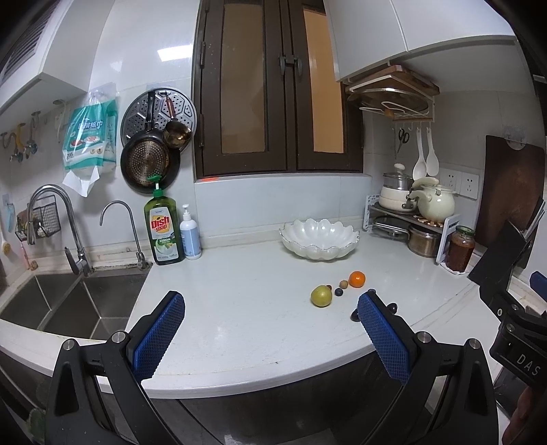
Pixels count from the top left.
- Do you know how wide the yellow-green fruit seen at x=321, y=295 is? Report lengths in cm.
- 4.8 cm.
